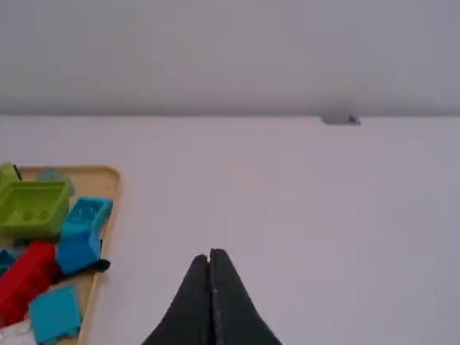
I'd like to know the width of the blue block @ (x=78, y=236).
40 mm wide.

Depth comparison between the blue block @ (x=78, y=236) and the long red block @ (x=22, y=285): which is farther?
The blue block, it's more distant.

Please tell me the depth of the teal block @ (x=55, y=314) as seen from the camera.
Maybe 238 mm.

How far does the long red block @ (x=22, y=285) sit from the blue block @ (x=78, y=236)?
I'd say 60 mm.

